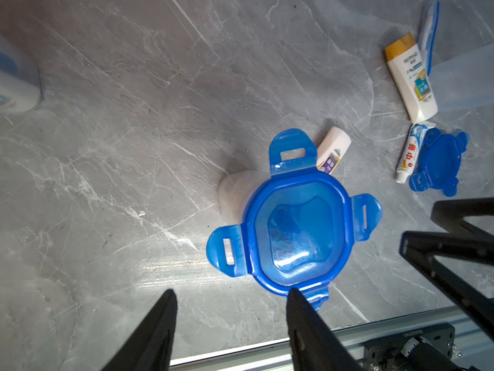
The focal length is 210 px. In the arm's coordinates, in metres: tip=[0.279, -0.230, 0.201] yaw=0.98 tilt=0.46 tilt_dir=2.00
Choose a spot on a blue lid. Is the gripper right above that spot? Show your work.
Blue lid: pixel (444, 147)
Spot straight below the gripper: (216, 257)
Offset right in the image ≈ 0.407 m
Offset up in the image ≈ 0.081 m
Image right, in the arm's axes = (cos(yaw), sin(yaw)) = (cos(0.98), sin(0.98)) = (0.557, 0.830)
Image up, in the arm's axes = (-sin(yaw), cos(yaw)) = (-0.830, 0.557)
Move = offset right × image right + offset up × image up = 0.407 × (0.557, 0.830) + 0.081 × (-0.830, 0.557) = (0.159, 0.383) m
Target = tip + move = (0.279, -0.230) + (0.159, 0.383) = (0.438, 0.153) m
Distance to move = √(0.159² + 0.383²) = 0.415 m
Lined up (within 0.02 m)? 0.415 ≥ 0.02, so no
